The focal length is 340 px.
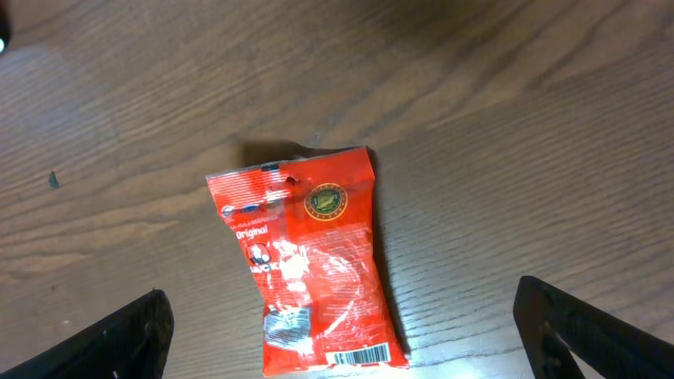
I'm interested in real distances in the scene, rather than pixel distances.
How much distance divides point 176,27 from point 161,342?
263mm

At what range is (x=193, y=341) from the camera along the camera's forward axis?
297 mm

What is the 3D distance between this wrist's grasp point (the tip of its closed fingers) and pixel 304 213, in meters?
0.137

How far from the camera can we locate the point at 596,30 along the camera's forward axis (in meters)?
0.207

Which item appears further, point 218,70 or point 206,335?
point 206,335

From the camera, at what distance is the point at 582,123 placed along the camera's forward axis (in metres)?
0.213

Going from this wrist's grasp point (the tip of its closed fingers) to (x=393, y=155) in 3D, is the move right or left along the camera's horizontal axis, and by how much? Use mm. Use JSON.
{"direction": "right", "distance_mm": 42}

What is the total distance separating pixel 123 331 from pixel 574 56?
0.265m

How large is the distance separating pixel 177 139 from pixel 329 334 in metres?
0.195

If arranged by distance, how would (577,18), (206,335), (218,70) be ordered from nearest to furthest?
(577,18), (218,70), (206,335)

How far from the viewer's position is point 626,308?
0.709ft

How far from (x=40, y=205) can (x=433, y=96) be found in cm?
36.9

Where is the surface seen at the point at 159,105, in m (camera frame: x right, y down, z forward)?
(-0.145, -0.069, 0.283)

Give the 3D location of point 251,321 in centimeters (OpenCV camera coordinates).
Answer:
(-6.8, 11.0, 28.1)

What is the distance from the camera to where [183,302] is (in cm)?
29.5

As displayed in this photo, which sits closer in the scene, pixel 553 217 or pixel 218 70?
pixel 553 217

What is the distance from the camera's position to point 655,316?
0.213 meters

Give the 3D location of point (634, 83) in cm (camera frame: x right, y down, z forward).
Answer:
(18.2, -6.3, 20.5)

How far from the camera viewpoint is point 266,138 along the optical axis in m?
0.263

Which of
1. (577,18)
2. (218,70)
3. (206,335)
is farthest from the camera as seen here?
(206,335)

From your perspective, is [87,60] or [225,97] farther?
[87,60]

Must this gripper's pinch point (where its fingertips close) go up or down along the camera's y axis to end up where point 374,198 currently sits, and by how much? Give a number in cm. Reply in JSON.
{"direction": "up", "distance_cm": 2.7}

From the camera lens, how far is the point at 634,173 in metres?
0.209

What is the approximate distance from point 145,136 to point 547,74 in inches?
12.04

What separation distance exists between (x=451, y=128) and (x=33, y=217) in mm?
389

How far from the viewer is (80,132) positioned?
30.5 cm

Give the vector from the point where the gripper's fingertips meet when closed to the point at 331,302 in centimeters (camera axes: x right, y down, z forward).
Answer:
(-0.2, 4.2, 13.5)
